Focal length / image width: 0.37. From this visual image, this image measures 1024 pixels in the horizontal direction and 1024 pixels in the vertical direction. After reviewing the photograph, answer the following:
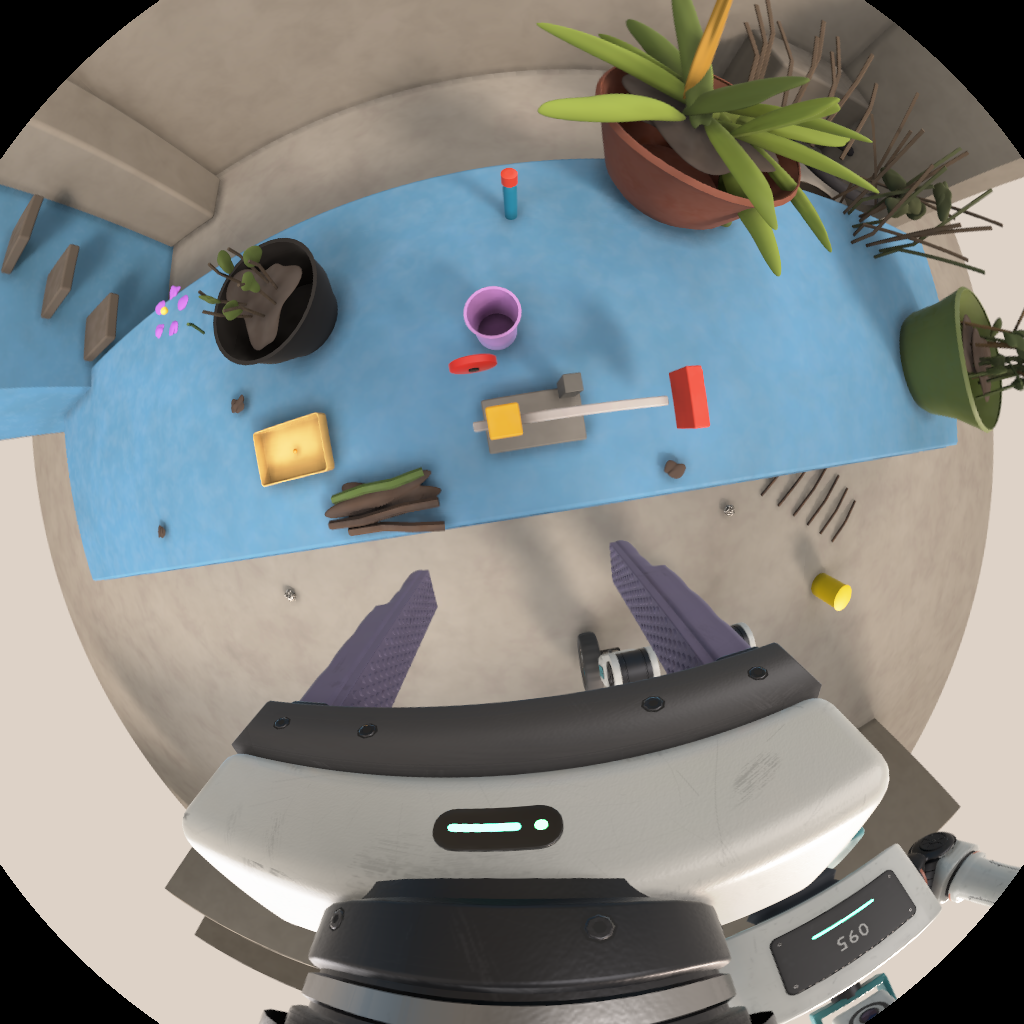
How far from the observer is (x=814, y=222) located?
1.248 ft

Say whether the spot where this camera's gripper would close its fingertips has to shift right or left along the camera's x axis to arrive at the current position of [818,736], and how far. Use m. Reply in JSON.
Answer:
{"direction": "right", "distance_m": 0.046}

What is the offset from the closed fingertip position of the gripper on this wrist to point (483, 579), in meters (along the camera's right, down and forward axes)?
(-0.097, 0.182, 0.989)

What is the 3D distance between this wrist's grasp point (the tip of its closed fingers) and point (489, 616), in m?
1.066

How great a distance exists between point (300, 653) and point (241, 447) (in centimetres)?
96.2

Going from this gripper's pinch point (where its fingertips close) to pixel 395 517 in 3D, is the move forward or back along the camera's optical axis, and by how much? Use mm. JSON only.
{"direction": "forward", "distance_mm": 520}

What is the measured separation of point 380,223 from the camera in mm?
597

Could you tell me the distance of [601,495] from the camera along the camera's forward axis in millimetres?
708

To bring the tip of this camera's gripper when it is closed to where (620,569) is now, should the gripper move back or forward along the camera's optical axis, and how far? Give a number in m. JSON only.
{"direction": "back", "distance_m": 0.026}

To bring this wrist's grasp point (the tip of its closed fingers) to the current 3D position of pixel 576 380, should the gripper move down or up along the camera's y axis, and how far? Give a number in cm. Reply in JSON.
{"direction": "up", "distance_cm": 24.0}

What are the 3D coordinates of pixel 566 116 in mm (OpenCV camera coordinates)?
(75, -544, 304)

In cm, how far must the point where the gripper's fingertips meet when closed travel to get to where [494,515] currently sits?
51.7

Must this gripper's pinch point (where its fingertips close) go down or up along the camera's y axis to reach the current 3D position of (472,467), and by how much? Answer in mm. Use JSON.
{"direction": "up", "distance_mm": 120}

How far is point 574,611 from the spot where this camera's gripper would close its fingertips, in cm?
106.8

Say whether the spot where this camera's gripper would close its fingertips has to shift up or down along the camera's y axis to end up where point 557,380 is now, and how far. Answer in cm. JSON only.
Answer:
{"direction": "up", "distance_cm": 28.1}

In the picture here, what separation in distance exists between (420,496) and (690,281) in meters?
0.709

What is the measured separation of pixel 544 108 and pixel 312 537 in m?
0.887

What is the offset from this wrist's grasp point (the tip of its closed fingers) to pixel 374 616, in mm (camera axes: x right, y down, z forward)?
(-64, 9, -56)

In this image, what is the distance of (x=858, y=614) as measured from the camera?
3.979 feet

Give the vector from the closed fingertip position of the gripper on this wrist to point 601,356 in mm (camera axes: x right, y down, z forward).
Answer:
(164, -330, 448)
